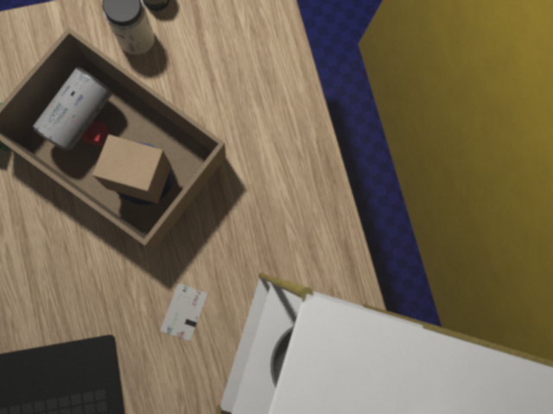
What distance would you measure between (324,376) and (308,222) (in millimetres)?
659

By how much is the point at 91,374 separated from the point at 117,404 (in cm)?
6.6

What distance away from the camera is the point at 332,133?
39.98 inches

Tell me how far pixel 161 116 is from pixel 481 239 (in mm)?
728

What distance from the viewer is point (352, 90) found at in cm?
167.1

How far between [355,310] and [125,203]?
70.1 cm

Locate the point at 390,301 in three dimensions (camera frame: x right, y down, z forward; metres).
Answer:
(0.336, 0.277, 1.614)

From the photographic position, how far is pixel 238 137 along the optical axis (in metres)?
1.00

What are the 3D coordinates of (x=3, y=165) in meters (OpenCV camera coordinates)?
(-0.463, -0.071, 0.967)

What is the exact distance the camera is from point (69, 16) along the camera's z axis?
1.00 meters

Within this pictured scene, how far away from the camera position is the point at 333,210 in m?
1.00

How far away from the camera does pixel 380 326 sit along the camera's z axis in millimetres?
347

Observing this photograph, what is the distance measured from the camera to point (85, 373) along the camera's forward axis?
93.0 cm

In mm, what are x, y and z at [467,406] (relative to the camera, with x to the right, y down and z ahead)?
(121, 127, 346)

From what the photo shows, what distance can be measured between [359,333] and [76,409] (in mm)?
733

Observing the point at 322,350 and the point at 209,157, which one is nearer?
the point at 322,350

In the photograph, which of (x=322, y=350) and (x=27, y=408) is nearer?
(x=322, y=350)

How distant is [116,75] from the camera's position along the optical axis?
3.093ft

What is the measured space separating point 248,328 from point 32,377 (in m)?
0.36

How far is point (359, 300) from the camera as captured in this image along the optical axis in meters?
0.99
